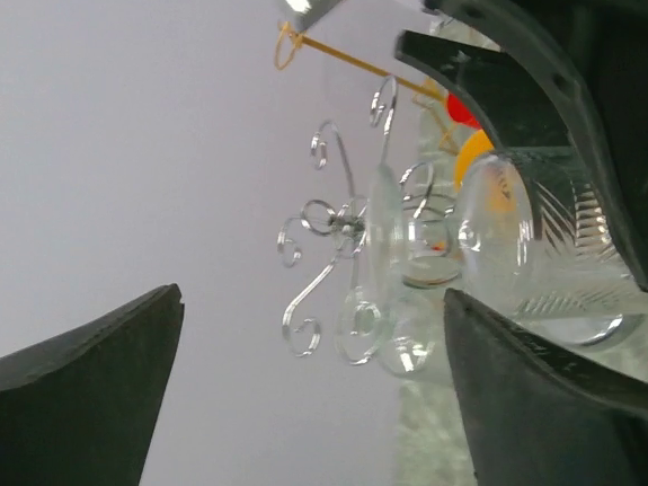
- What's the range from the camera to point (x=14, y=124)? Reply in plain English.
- The estimated depth of point (x=14, y=124) from the camera is 64.8 centimeters.
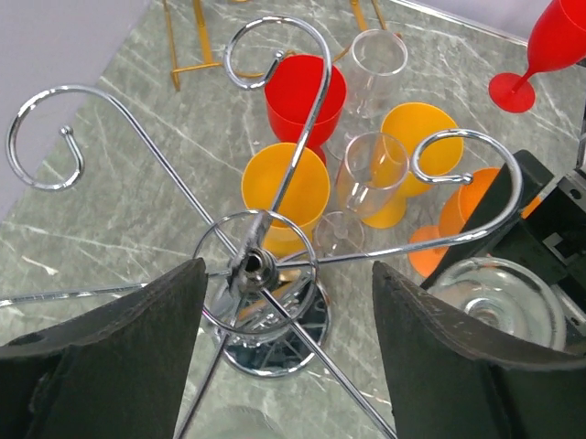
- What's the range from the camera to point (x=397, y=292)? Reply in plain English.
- The estimated depth of point (x=397, y=292) from the camera is 10.6 centimeters.
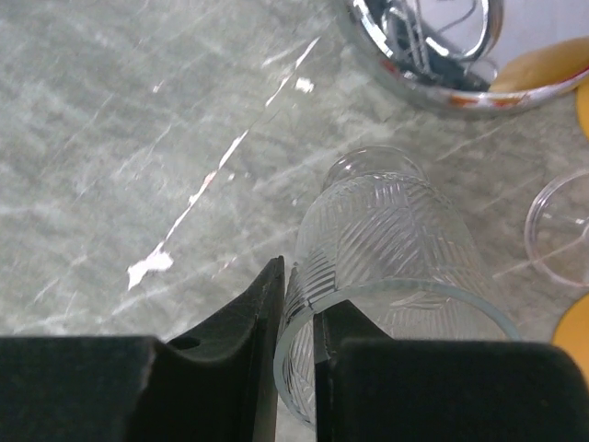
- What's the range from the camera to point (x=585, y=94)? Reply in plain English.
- The estimated depth of point (x=585, y=94) from the camera is 18.7 centimeters.
